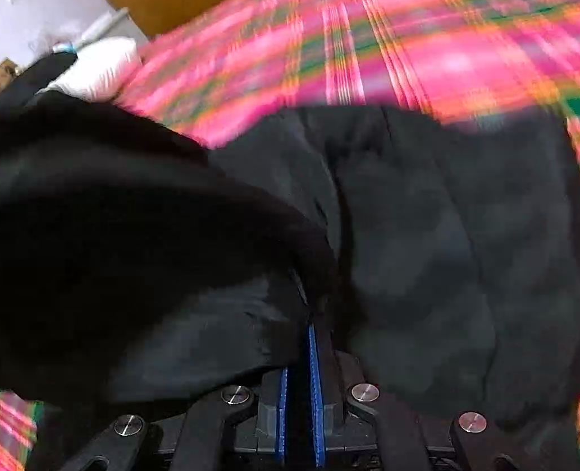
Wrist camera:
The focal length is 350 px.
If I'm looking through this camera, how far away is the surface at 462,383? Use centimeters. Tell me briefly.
The camera is separated from the surface at 462,383 by 11.7cm.
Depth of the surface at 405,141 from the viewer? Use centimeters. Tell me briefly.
In camera coordinates, the surface at 405,141 has a depth of 20.0cm.
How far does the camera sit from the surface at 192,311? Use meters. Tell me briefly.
Looking through the camera, the surface at 192,311 is about 0.099m away.
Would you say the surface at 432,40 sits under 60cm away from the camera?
yes
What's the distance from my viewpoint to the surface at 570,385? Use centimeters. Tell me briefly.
The distance from the camera to the surface at 570,385 is 9.4cm.
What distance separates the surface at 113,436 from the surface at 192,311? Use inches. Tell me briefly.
A straight line from the surface at 113,436 to the surface at 192,311 would be 1.8in long.
